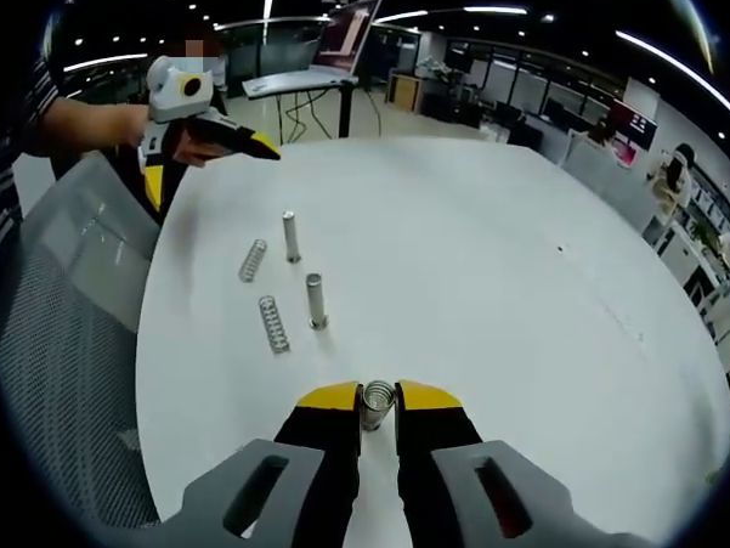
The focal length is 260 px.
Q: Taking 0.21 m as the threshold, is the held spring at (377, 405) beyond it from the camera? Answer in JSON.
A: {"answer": false}
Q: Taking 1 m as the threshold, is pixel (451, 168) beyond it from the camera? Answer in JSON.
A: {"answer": false}
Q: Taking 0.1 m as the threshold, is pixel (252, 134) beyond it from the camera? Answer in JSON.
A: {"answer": true}
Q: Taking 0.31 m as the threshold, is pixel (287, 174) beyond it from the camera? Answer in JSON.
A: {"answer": true}
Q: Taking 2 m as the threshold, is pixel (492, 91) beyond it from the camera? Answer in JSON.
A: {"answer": true}
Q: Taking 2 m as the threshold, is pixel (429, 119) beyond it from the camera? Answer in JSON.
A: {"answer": true}
